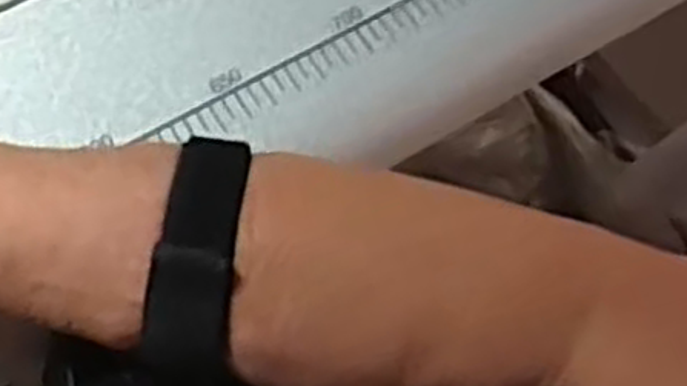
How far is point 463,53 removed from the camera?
0.391 m

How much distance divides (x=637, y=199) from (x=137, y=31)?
36.1 centimetres

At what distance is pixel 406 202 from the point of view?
328 mm

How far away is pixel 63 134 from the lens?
355mm

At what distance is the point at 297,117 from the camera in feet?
1.217

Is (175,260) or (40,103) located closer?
(175,260)

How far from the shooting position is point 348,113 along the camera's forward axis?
1.232 ft

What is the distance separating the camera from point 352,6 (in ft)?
1.277

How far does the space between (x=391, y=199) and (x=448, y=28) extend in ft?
0.298

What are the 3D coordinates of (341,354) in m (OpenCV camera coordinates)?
(-0.001, 0.044, 0.308)

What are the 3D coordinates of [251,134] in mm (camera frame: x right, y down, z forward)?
(-31, -19, 366)

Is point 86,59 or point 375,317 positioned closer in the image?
point 375,317

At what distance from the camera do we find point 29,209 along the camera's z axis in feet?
0.953

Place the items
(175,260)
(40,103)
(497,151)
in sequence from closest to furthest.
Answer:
(175,260), (40,103), (497,151)

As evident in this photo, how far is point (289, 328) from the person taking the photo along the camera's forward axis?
30.4 centimetres

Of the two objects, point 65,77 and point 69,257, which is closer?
point 69,257

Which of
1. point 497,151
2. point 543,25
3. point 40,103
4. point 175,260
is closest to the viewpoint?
point 175,260

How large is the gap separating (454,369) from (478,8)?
144mm

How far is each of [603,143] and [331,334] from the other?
753 mm

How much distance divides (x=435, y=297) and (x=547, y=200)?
2.383ft

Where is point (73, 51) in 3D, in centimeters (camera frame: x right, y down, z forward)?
(-9.2, -4.8, 36.7)

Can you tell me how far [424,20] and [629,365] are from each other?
0.147 metres

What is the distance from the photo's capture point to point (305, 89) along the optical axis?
14.78 inches
